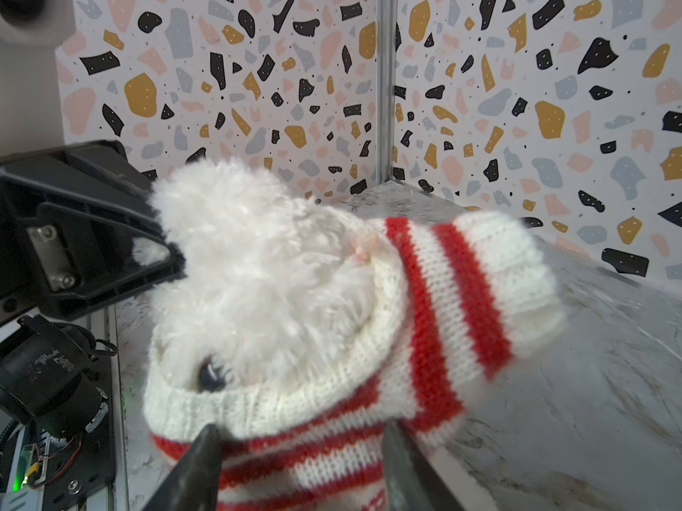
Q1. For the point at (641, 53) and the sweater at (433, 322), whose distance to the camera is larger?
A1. I think the point at (641, 53).

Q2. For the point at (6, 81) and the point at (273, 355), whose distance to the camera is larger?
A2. I think the point at (6, 81).

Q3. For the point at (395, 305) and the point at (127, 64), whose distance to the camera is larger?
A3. I think the point at (127, 64).

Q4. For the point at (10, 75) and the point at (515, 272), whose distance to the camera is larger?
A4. I think the point at (10, 75).

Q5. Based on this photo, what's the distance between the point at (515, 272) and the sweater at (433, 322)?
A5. I get 0.8 in.

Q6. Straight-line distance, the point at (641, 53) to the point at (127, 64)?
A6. Best guess: 29.8 in.

